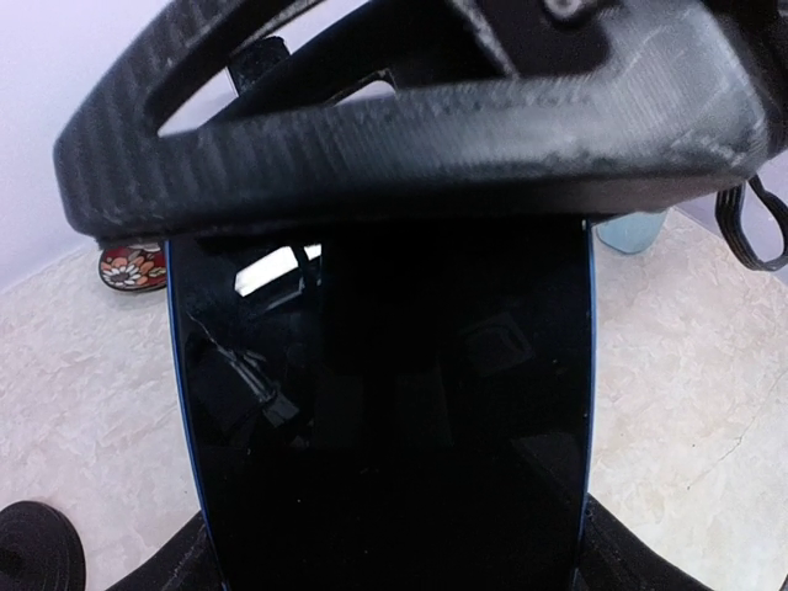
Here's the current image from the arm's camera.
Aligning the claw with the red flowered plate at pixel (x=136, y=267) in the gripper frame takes 0.278 m to the left and 0.066 m down.
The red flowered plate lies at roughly 0.411 m from the camera.
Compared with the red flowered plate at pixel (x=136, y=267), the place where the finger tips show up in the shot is lower.
